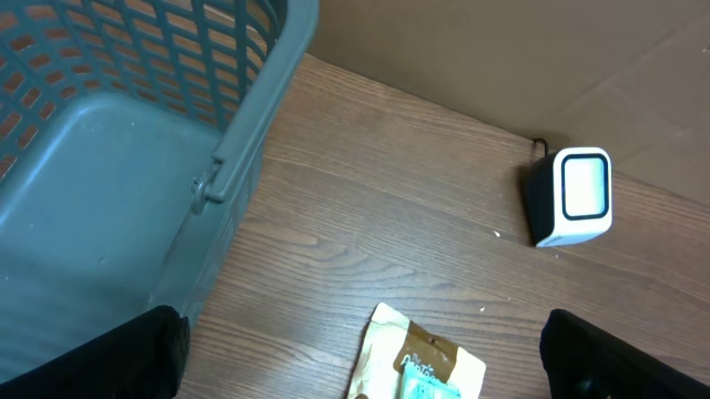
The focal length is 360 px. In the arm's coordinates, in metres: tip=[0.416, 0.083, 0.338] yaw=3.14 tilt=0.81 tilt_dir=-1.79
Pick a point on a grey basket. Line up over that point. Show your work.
Grey basket: at (144, 82)
Where the gripper would land: (290, 323)
Offset right in the picture ≈ -0.177 m
Offset up in the picture ≈ 0.248 m
Picture right, in the arm's axes = (cos(yaw), sin(yaw)) = (cos(3.14), sin(3.14)) = (-1.000, 0.002)
Picture up, in the arm's axes = (-sin(yaw), cos(yaw)) = (-0.002, -1.000)
Move = offset right × picture right + offset up × picture up = -0.177 × (-1.000, 0.002) + 0.248 × (-0.002, -1.000) = (0.177, -0.248) m
Goal = tip + move = (0.416, 0.083) + (0.177, -0.248) = (0.593, -0.165) m
Length of the move = √(0.177² + (-0.248)²) = 0.305 m
Lined up before the move (within 0.02 m)? 0.305 ≥ 0.02, so no
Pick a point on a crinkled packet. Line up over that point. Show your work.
Crinkled packet: at (397, 344)
Where the gripper would land: (290, 323)
Offset right in the picture ≈ 0.122 m
Offset up in the picture ≈ -0.022 m
Picture right, in the arm's axes = (cos(yaw), sin(yaw)) = (cos(3.14), sin(3.14)) = (-1.000, 0.002)
Picture up, in the arm's axes = (-sin(yaw), cos(yaw)) = (-0.002, -1.000)
Move = offset right × picture right + offset up × picture up = 0.122 × (-1.000, 0.002) + (-0.022) × (-0.002, -1.000) = (-0.122, 0.022) m
Goal = tip + move = (0.416, 0.083) + (-0.122, 0.022) = (0.294, 0.105) m
Length of the move = √((-0.122)² + 0.022²) = 0.124 m
Lined up before the move (within 0.02 m)? 0.124 ≥ 0.02, so no
